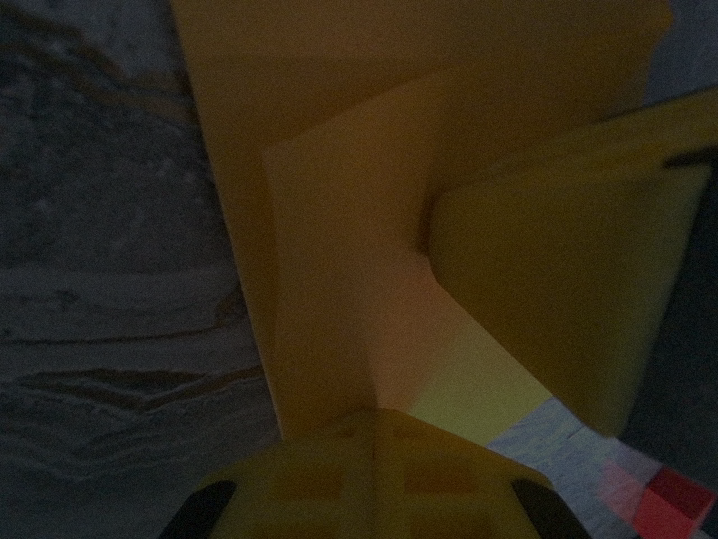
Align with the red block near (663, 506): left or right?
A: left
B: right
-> B
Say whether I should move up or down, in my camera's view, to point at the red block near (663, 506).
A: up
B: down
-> B
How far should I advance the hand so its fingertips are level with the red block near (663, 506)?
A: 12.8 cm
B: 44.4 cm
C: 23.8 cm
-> A
